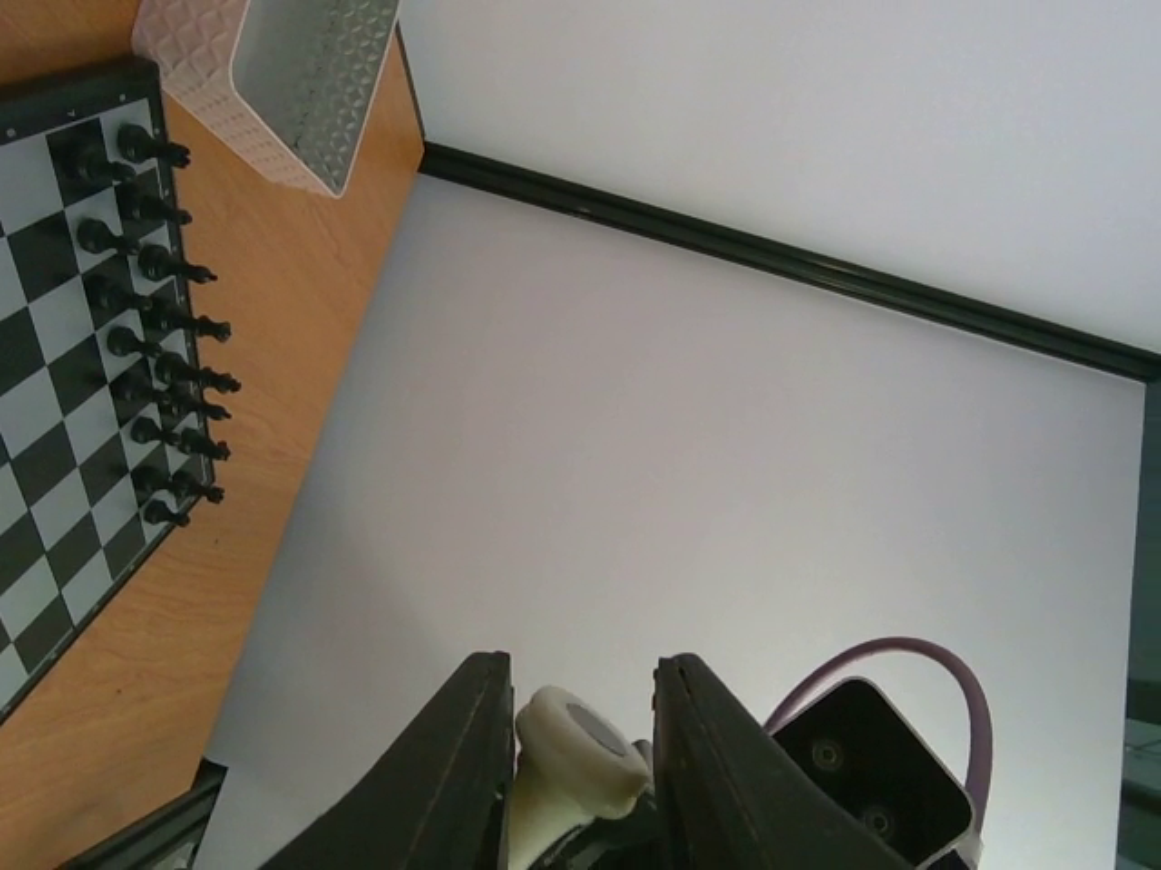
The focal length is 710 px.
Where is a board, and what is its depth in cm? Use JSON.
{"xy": [78, 535], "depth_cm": 37.5}
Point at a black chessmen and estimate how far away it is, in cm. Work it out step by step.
Pixel: (158, 263)
Edges: (138, 261), (201, 266)
Span in the image = √((201 − 138)² + (266 − 261)²) = 63 px
Actual span ≈ 3.1 cm
Depth = focal length × actual span / span in the image = 710 × 3.1 / 63 = 34.9 cm
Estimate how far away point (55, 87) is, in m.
0.287
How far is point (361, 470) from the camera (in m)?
0.803
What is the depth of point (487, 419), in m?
0.827
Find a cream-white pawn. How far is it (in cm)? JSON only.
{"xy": [583, 774], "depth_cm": 8.7}
